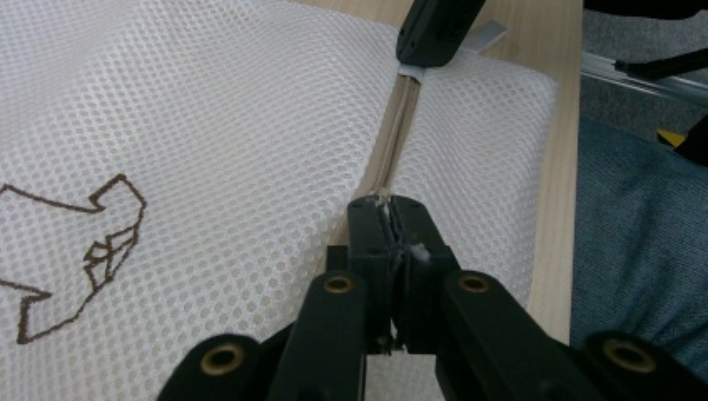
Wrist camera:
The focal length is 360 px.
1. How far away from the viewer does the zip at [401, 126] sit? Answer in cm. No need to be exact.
16
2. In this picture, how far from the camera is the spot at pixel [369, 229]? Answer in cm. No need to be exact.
9
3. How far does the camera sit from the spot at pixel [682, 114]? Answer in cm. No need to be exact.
112
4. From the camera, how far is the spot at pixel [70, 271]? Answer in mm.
130
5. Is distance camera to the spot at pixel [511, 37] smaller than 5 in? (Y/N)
N
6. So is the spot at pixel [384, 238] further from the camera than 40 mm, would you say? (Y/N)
Y
